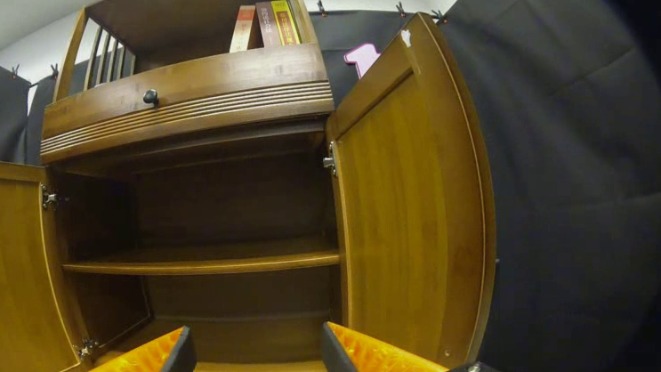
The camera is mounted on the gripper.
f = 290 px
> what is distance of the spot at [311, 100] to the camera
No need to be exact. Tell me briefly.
Roughly 0.41 meters from the viewpoint.
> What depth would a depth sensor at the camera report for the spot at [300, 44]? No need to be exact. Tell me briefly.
Looks like 0.43 meters.
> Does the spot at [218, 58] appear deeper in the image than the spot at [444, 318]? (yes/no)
Yes.
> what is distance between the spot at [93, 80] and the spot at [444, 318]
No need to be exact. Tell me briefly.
0.95 meters
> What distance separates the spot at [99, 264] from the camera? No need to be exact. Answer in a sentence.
The camera is 0.39 meters from the spot at [99, 264].
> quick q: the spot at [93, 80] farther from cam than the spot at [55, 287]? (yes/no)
Yes.
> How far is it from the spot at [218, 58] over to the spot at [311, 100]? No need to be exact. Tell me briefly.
About 0.18 meters apart.
